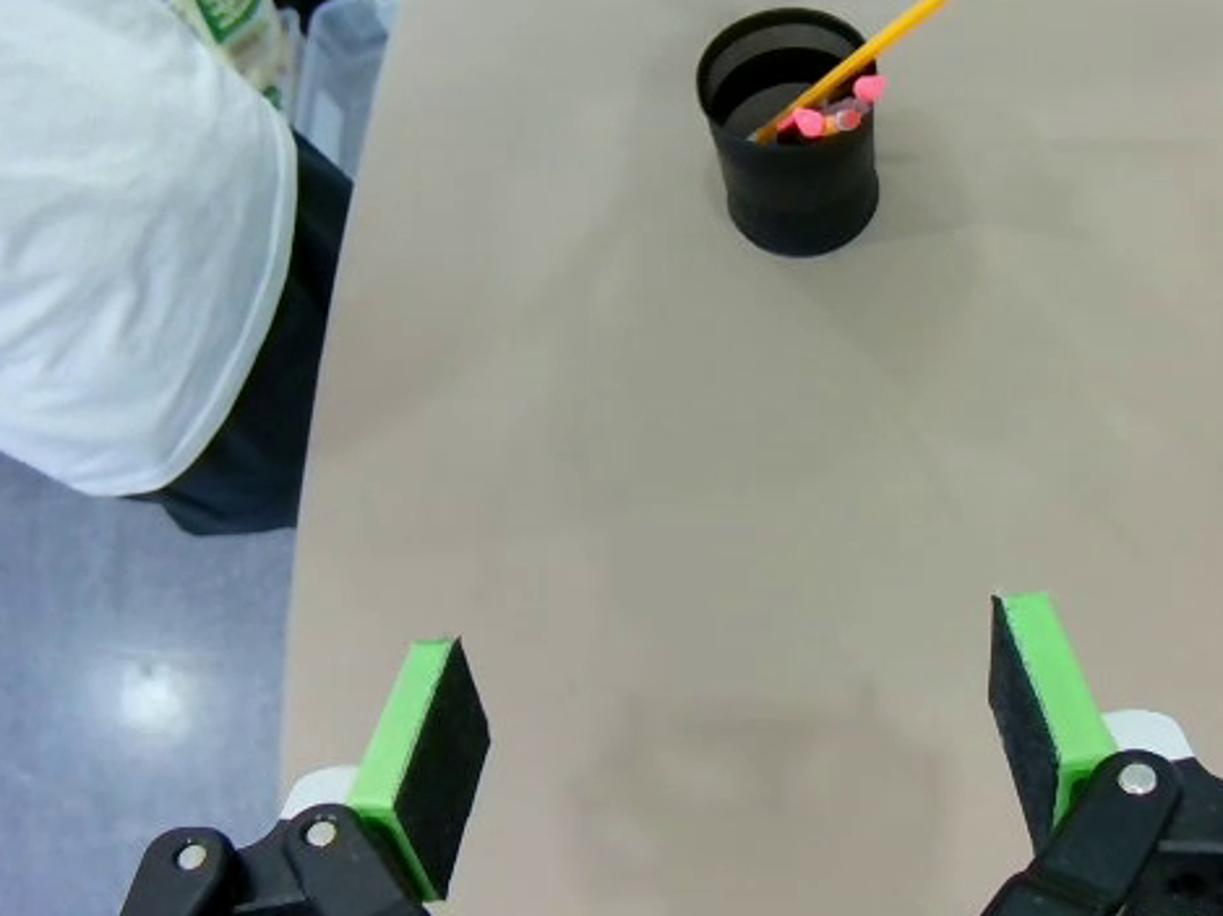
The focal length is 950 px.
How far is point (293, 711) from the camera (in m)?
0.45
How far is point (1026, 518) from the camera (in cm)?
42.6
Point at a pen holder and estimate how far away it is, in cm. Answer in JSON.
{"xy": [799, 194], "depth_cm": 43.7}
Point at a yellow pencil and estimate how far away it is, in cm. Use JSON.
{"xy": [867, 56], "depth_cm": 37.6}
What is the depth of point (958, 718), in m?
0.40
